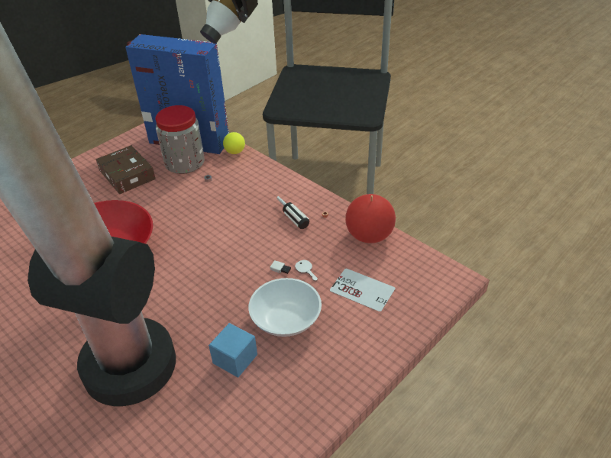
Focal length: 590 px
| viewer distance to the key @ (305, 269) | 93.2 centimeters |
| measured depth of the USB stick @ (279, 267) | 93.1 centimeters |
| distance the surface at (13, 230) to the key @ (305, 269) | 51.7 centimeters |
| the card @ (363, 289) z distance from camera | 90.1 centimeters |
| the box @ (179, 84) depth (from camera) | 108.9 centimeters |
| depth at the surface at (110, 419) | 75.3 centimeters |
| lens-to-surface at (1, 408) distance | 76.9 centimeters |
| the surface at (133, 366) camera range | 75.6 centimeters |
